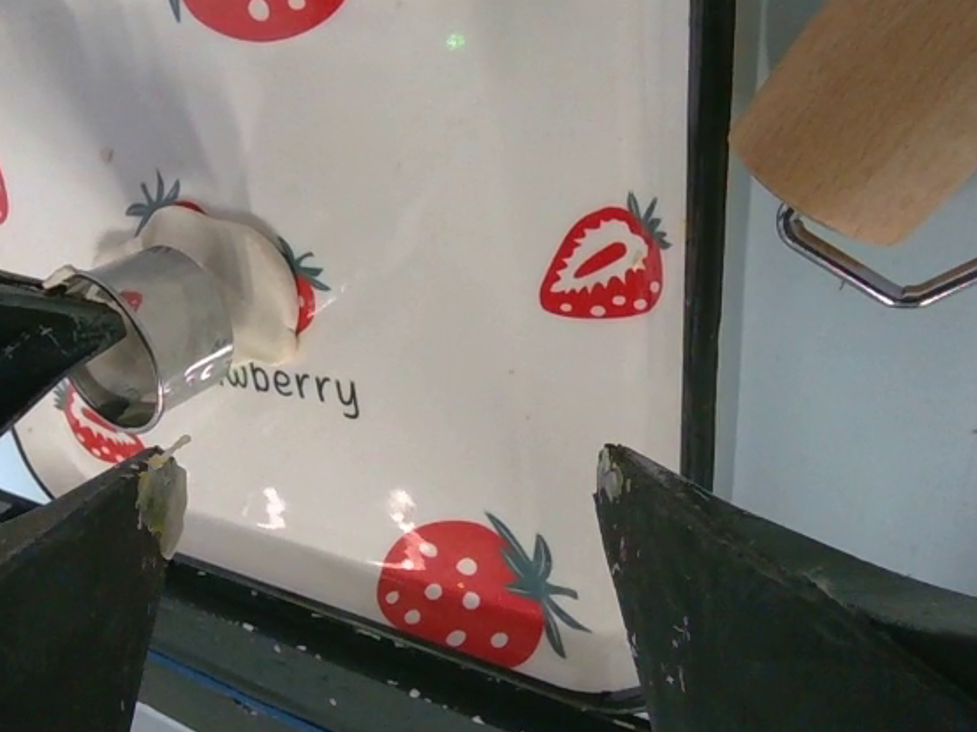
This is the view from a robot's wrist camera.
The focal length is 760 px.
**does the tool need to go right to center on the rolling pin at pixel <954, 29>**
Yes

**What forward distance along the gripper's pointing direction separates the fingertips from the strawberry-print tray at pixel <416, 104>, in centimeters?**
11.2 centimeters along the approach axis.

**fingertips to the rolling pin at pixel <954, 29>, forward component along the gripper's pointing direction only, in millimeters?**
Approx. 35 millimeters.

